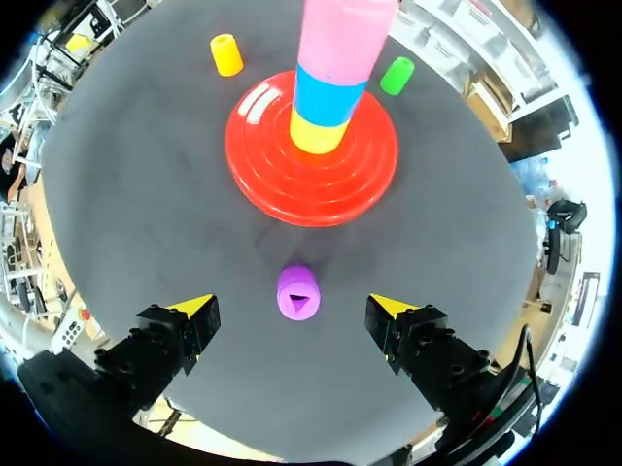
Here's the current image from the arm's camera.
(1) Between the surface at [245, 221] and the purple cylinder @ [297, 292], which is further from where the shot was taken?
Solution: the surface at [245, 221]
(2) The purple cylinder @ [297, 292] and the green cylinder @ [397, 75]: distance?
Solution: approximately 247mm
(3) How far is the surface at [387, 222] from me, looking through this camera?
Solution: approximately 196mm
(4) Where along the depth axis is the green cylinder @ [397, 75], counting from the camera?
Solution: approximately 166mm
